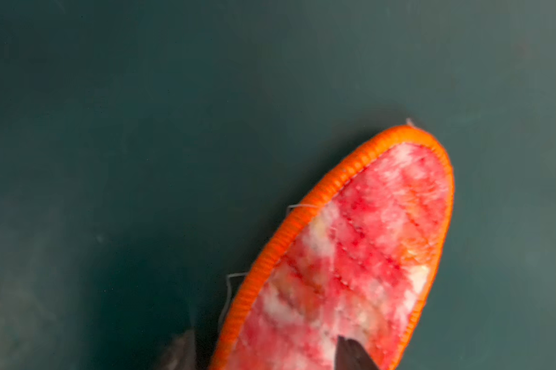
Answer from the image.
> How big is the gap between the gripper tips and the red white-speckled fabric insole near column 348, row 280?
3.4 centimetres
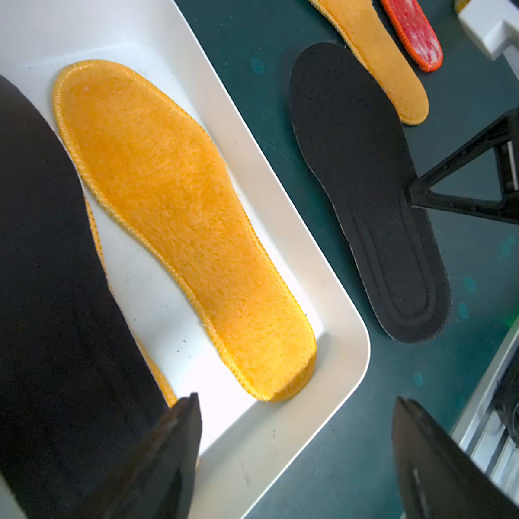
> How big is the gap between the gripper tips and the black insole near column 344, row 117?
23.0 centimetres
